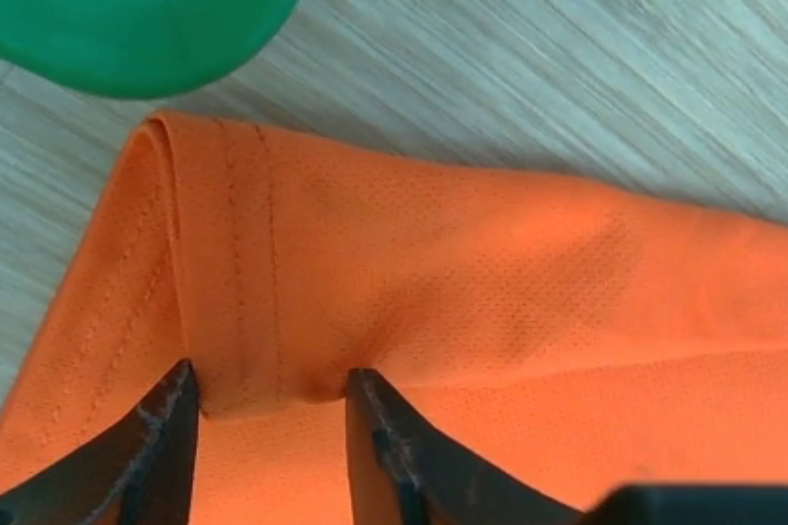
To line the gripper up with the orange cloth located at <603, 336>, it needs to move 2.7 in right.
